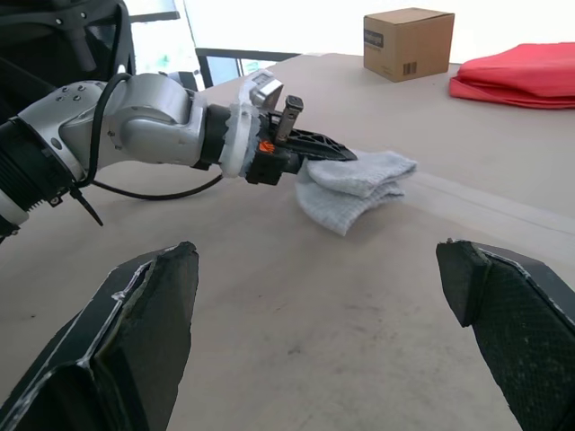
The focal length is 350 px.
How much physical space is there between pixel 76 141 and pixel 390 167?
24.9cm

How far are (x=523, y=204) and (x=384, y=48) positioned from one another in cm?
43.9

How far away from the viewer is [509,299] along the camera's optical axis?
7.3 centimetres

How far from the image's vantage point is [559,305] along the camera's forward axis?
6.2 cm

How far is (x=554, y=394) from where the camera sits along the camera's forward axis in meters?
0.06

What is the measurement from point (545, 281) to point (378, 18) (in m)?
0.67

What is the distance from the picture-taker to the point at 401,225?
0.931ft

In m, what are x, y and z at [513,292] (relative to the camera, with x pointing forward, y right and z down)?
(0.071, 0.047, 0.016)

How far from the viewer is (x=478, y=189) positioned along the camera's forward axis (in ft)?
1.01

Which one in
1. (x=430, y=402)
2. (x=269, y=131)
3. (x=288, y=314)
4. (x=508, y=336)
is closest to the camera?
(x=508, y=336)

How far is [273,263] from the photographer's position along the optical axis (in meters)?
0.27

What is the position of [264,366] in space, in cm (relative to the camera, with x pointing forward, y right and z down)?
(20.1, -1.3, 8.8)

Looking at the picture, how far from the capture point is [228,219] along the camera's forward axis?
329 millimetres

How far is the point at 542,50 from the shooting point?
1.706 feet

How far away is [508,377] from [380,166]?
0.792 feet

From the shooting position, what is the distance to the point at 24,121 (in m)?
0.24

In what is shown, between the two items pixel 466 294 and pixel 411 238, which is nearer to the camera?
pixel 466 294

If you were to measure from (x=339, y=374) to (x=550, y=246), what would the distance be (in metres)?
0.18

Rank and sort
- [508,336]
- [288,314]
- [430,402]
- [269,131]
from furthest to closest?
1. [269,131]
2. [288,314]
3. [430,402]
4. [508,336]

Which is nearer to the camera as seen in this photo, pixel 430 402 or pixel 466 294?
pixel 466 294

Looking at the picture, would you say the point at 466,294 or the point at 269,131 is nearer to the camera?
the point at 466,294

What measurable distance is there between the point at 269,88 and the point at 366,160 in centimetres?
10.6

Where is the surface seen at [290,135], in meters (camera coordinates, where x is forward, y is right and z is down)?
(0.306, 0.003, -0.069)
